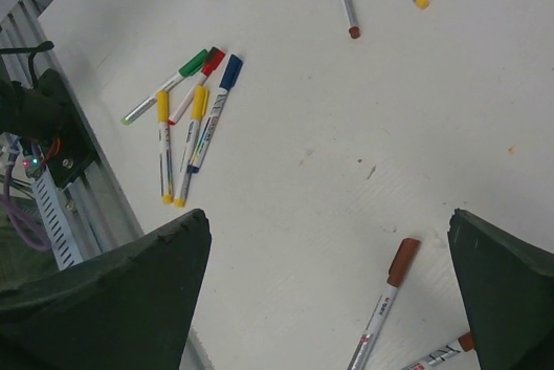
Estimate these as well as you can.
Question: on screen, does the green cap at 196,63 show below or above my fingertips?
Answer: above

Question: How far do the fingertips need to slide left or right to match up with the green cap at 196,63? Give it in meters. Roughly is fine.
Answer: 0.16 meters to the left

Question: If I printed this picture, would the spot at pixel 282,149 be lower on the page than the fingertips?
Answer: no

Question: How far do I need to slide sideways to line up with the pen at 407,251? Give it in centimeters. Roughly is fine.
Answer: 6 centimeters to the right

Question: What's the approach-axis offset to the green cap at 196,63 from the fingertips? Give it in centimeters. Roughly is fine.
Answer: 32 centimeters

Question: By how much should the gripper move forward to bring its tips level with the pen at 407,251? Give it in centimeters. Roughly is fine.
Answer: 8 centimeters

